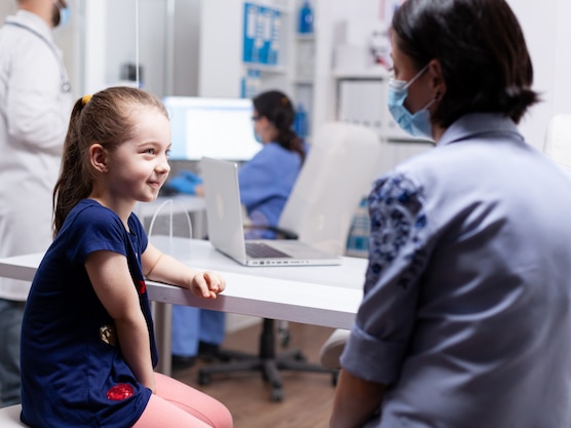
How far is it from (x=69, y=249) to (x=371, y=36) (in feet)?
12.2

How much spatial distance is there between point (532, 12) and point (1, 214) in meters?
1.72

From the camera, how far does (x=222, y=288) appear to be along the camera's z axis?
165 cm

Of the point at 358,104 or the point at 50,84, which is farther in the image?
the point at 358,104

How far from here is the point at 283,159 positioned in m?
3.64

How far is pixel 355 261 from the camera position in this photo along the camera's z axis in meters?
2.16

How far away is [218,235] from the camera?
2164 millimetres

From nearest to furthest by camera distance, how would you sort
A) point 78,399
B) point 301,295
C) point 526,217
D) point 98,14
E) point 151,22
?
point 526,217 < point 78,399 < point 301,295 < point 98,14 < point 151,22

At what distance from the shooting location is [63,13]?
2943 millimetres

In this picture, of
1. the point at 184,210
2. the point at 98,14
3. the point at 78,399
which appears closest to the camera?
the point at 78,399

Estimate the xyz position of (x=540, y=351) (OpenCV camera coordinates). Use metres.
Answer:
(0.31, 0.17, 1.04)

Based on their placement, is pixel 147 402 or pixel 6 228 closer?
pixel 147 402

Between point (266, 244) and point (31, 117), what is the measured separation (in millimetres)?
891

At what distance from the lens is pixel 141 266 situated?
1633 millimetres

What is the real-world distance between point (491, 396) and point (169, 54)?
12.3ft

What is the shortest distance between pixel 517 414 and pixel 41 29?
2.14 m

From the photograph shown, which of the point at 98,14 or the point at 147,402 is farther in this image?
the point at 98,14

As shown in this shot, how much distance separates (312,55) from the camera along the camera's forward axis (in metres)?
4.99

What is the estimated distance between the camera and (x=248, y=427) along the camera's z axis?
9.75 feet

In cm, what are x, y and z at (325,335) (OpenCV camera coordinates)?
(20, 62, 432)

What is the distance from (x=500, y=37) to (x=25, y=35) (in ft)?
6.46

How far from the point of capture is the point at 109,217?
1.42m

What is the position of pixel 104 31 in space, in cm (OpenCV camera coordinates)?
(-79, -80, 367)
